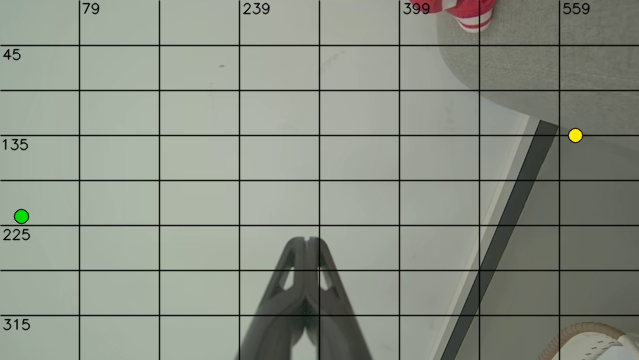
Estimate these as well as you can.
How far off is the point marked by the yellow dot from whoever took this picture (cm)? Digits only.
57.9
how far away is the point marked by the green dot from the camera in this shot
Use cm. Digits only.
57.9
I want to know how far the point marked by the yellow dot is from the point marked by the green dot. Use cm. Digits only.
102.2
